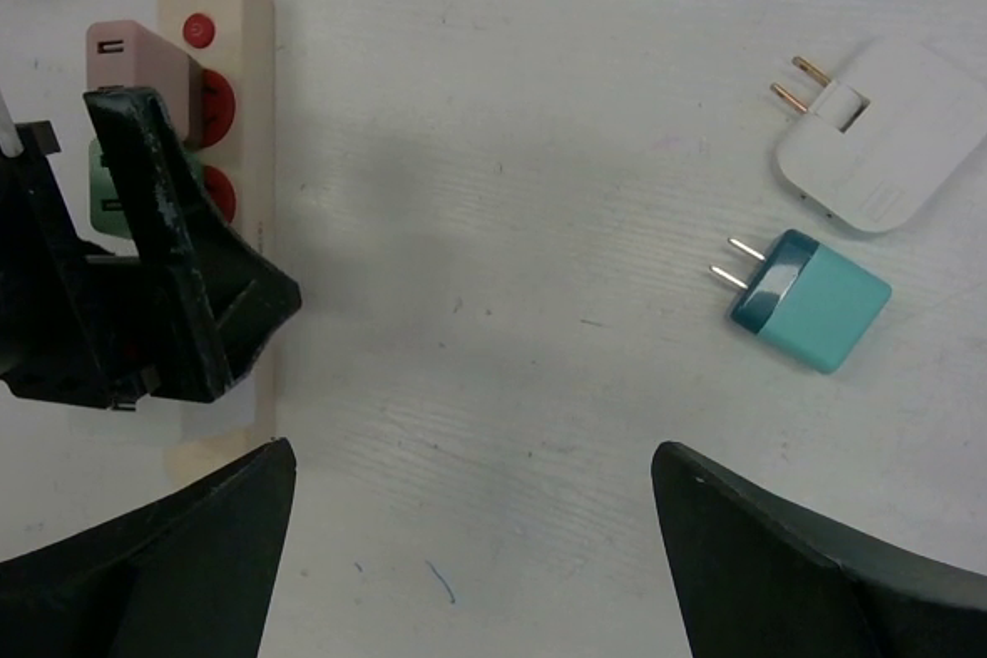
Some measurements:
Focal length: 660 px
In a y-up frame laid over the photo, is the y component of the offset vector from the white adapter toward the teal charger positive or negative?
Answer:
negative
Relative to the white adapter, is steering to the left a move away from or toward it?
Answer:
away from
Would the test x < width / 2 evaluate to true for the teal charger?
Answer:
no
